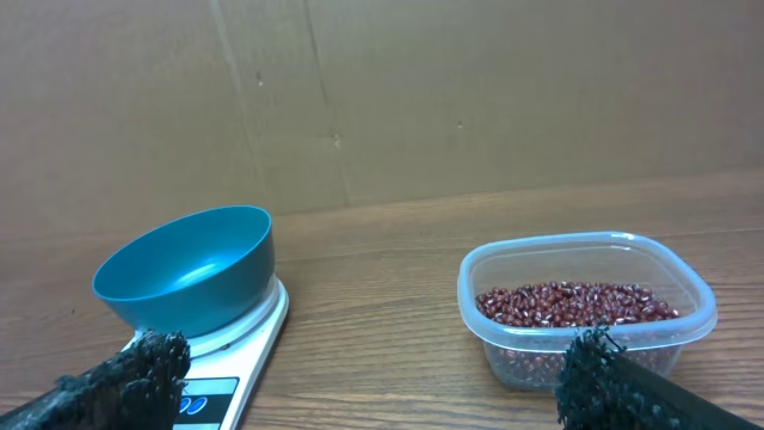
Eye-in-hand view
Q1. If the blue bowl at (205, 251) gets towed away from the middle of the image, which side goes last, left or right?
a. right
b. left
A1. a

Q2. If a hook dragged the blue bowl at (205, 251) horizontally until it lined up with the picture's centre, would it move left or right?
a. right
b. left
A2. a

